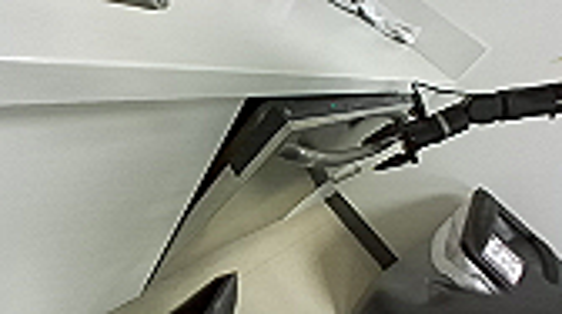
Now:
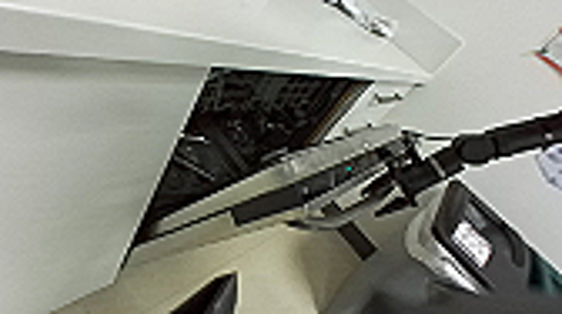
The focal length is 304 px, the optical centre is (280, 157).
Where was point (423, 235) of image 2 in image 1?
[450, 248]
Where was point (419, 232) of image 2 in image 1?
[446, 245]
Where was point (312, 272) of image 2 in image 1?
[332, 281]
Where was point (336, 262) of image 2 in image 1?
[356, 271]
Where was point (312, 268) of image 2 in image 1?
[332, 277]
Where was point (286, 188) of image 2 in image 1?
moved
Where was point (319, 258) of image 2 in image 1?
[339, 267]
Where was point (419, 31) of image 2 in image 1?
[442, 38]
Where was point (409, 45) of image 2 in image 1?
[432, 52]
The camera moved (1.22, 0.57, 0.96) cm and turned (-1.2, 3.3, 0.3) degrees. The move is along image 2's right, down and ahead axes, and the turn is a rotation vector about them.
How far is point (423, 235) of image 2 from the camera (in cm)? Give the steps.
Same point in image 1: (450, 248)
Lens distortion: small
Without the rotation = (450, 248) rotated by (1.2, -3.3, -0.3) degrees = (427, 238)
Parallax in x = 427 - 423 = 4 px, too small to triangulate
Depth ≈ 89.2 cm
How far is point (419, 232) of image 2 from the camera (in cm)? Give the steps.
Same point in image 1: (446, 245)
Lens distortion: small
Without the rotation = (446, 245) rotated by (1.2, -3.3, -0.3) degrees = (424, 235)
Parallax in x = 424 - 419 = 5 px, too small to triangulate
Depth ≈ 90.7 cm
